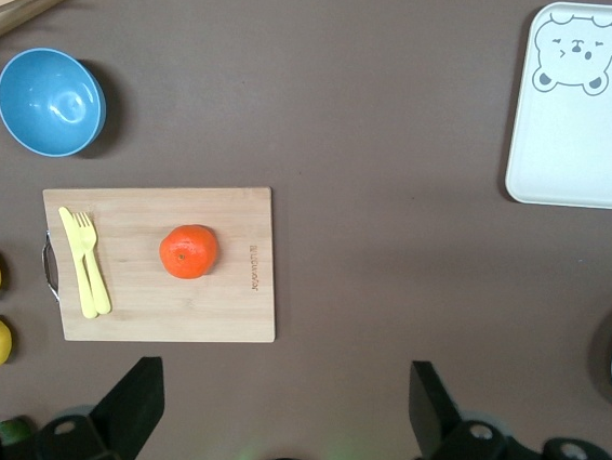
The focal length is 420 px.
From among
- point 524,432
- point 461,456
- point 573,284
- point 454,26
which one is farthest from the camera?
point 524,432

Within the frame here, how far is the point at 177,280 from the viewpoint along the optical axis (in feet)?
2.070

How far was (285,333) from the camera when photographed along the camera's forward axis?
0.658 meters

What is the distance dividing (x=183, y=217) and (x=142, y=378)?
49.4 cm

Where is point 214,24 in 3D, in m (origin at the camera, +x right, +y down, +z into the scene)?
(-0.123, -0.278, 0.562)

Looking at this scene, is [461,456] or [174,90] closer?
[461,456]

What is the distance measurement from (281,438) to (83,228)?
458 mm

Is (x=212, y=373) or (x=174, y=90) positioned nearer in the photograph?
(x=174, y=90)

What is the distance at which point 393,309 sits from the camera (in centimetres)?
64.4

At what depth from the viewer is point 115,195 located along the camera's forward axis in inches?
23.77

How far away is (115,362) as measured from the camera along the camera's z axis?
677 millimetres

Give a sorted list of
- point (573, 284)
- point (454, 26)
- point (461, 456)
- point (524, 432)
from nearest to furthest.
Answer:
1. point (461, 456)
2. point (454, 26)
3. point (573, 284)
4. point (524, 432)

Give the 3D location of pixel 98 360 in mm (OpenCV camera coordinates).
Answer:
(-333, 210, 677)

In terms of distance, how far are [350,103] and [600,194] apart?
38.5cm

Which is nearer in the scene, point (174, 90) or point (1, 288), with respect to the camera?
point (174, 90)

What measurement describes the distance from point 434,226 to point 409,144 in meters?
0.126

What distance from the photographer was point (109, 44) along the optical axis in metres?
0.572

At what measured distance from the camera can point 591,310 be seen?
0.636 meters

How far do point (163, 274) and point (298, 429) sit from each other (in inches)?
13.27

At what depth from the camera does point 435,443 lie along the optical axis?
11.7 centimetres

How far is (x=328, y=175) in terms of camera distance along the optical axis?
60.3 centimetres

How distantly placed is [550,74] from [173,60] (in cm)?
51.8

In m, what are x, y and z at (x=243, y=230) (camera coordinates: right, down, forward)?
(-0.090, 0.000, 0.610)
